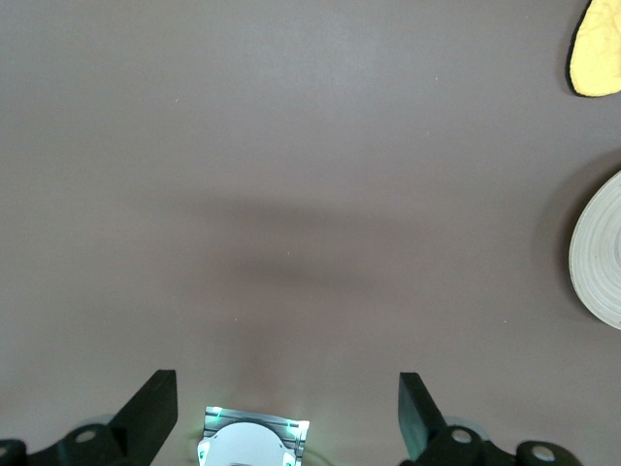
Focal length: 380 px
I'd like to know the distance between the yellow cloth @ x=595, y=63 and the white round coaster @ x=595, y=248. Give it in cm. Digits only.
26.6

